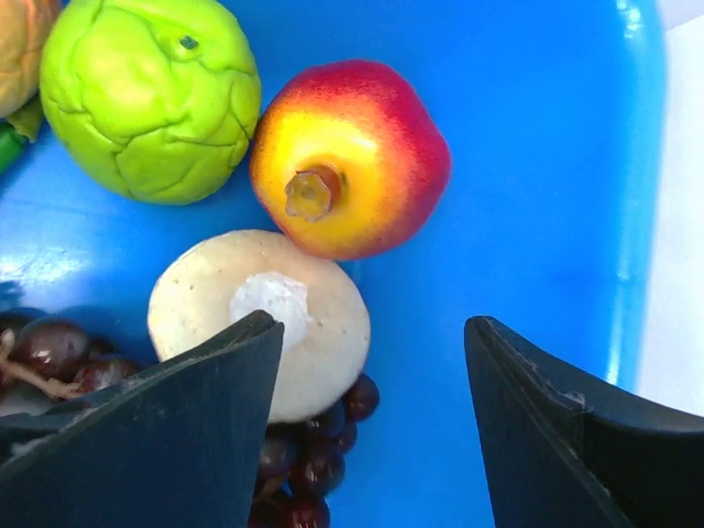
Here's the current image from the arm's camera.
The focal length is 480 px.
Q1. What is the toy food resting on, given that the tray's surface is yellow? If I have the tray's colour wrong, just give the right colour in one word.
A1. Blue

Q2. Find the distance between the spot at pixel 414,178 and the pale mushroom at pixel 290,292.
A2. 60 mm

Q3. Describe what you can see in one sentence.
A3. Toy fruit and vegetables, including a red and yellow pomegranate-like fruit, a green cabbage-like ball, a pale mushroom-like piece and dark grapes, lie in a blue tray beneath my two dark gripper fingers.

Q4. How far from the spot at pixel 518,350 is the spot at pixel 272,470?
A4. 110 mm

